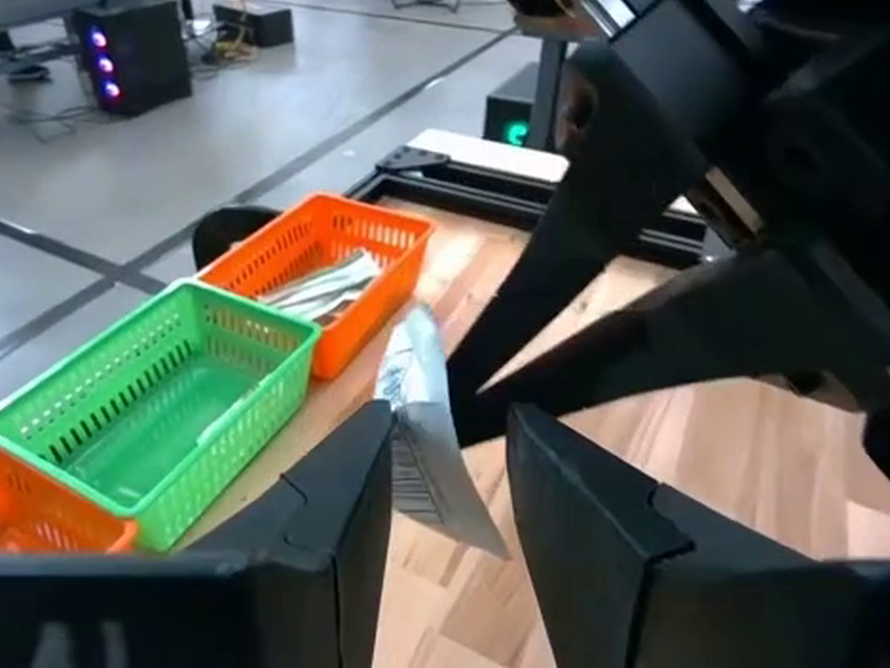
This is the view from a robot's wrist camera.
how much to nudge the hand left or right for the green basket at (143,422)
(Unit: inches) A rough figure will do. Left by 7 inches
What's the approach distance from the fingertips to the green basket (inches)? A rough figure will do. 9 inches
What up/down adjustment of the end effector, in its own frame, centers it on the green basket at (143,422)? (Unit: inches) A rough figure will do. Down by 5 inches
